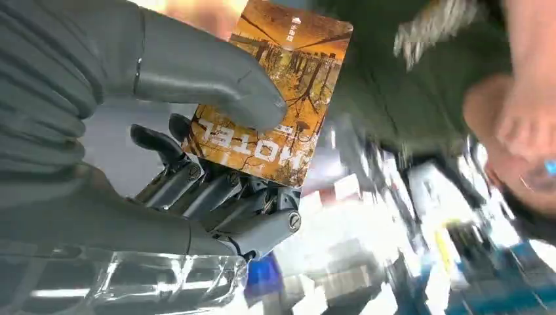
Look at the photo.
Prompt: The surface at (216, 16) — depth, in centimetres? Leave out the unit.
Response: 49.0

